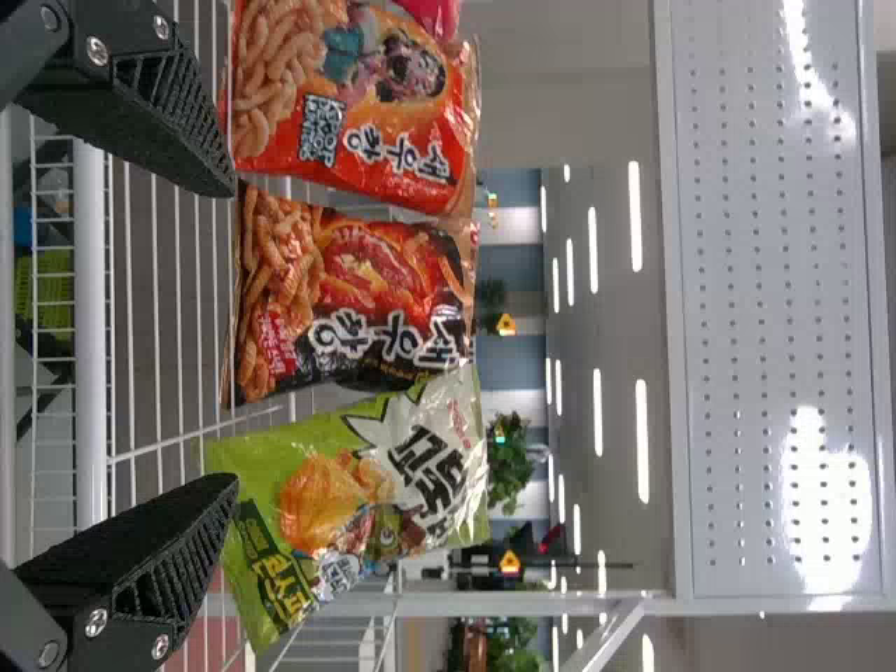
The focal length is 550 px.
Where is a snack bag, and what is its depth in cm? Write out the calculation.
Pixel: (350, 101)
Endpoints: (231, 96), (477, 113)
Apparent span = sqrt((477 - 231)^2 + (113 - 96)^2) = 247 px
Physical span ≈ 19.8 cm
Depth = focal length * physical span / apparent span = 550 * 19.8 / 247 = 44.1 cm
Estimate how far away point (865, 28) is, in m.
0.49
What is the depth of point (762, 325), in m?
0.48
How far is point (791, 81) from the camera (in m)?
0.49
